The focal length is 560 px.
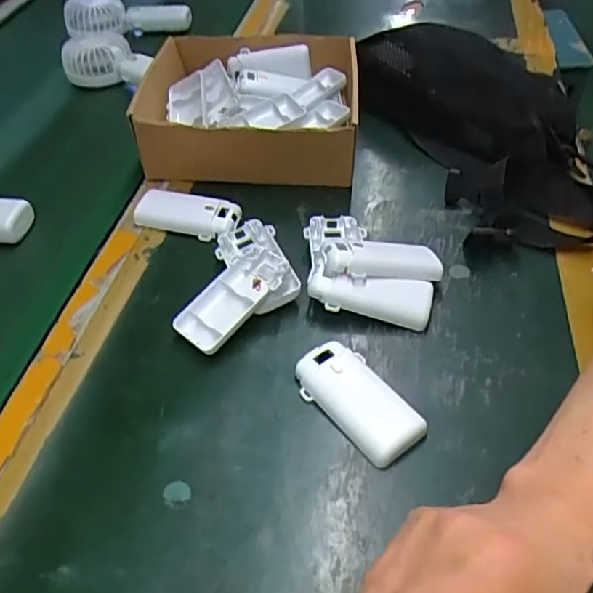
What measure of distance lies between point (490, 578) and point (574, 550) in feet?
0.174

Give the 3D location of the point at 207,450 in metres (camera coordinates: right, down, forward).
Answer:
(-0.057, 0.099, 0.363)

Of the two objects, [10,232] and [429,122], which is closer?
[10,232]

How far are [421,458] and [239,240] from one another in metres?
0.245

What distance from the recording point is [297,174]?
0.550 metres

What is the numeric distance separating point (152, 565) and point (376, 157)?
0.440 m

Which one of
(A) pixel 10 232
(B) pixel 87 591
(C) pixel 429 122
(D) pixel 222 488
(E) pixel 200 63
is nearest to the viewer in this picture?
(B) pixel 87 591

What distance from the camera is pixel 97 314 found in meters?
0.441

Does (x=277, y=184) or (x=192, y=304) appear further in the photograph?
(x=277, y=184)

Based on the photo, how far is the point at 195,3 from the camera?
4.541ft

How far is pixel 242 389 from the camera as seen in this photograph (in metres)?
0.394

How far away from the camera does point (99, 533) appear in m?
0.328

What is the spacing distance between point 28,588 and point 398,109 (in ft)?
1.780

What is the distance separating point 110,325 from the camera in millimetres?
433

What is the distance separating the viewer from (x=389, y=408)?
366mm

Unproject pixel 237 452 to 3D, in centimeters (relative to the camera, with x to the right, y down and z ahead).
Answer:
(-3.7, 10.0, 36.0)

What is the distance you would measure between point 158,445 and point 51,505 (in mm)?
70

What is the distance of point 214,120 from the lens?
0.576 meters

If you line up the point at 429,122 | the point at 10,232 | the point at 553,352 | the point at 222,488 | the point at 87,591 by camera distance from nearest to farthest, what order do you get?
the point at 87,591
the point at 222,488
the point at 553,352
the point at 10,232
the point at 429,122

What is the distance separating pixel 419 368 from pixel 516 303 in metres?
0.105

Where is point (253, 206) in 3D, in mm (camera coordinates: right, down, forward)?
(-43, -90, 565)

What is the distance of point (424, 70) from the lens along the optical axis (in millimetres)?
597

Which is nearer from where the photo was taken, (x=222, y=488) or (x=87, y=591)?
(x=87, y=591)
